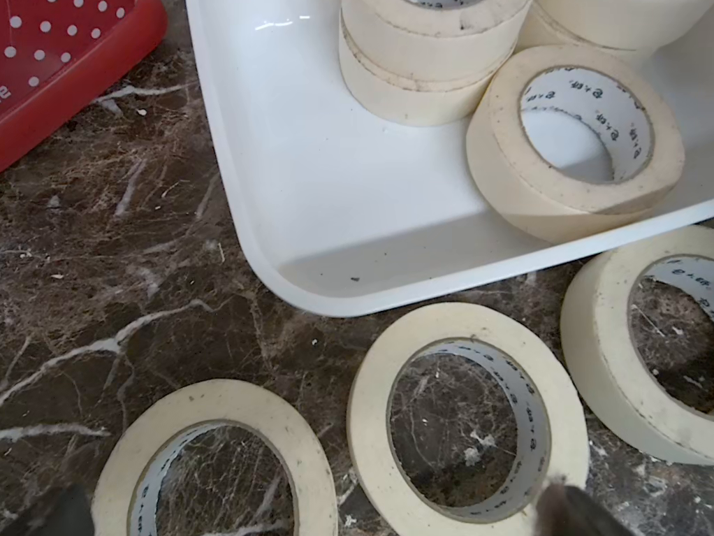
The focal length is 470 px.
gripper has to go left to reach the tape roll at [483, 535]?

nope

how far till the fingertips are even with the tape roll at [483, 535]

2.8 in

